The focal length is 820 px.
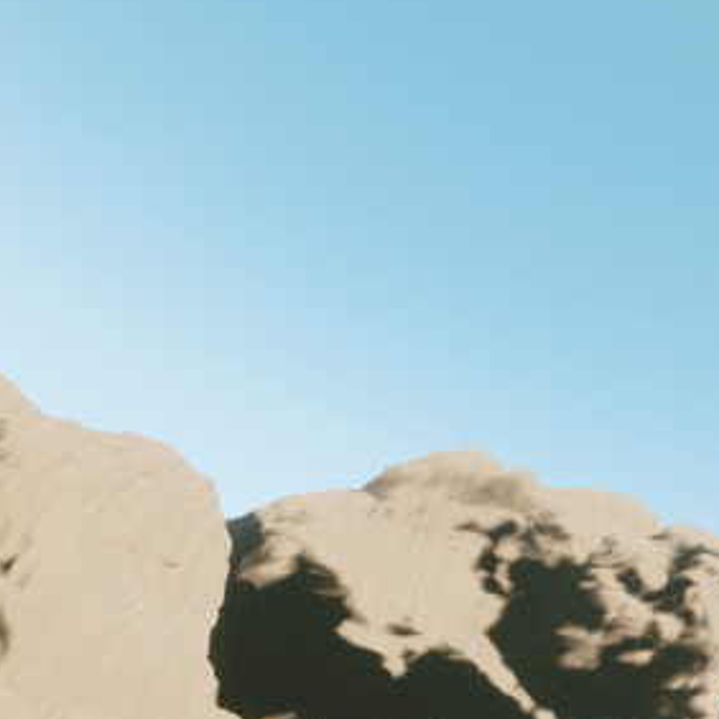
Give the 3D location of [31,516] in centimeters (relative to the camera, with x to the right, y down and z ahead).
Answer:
(-1486, 763, 3993)

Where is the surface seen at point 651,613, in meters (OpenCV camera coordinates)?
(20.18, 17.75, 52.76)

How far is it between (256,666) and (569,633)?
21.3 metres

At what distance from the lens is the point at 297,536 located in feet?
192

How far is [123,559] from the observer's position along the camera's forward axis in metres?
45.8

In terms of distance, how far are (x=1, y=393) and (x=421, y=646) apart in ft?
101

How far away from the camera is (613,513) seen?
75521 mm

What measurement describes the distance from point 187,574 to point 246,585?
5.36 metres

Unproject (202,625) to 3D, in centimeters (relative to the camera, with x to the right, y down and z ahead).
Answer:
(-952, 1717, 5211)

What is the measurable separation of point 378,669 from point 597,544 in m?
19.8

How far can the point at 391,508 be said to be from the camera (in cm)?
6583

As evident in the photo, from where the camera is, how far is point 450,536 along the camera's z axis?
208ft

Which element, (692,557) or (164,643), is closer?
(164,643)

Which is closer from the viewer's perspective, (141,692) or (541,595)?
(141,692)

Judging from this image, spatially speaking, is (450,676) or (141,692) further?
(450,676)

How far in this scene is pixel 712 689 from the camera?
5031 centimetres

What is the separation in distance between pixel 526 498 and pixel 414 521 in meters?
10.7

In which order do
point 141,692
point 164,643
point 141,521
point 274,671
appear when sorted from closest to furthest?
1. point 141,692
2. point 164,643
3. point 141,521
4. point 274,671

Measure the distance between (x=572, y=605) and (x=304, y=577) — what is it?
745 inches

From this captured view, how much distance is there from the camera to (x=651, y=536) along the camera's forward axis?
65.0 metres

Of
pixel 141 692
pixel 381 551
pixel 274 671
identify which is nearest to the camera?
pixel 141 692

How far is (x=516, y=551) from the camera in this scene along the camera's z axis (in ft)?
201

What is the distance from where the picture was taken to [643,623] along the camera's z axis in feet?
171
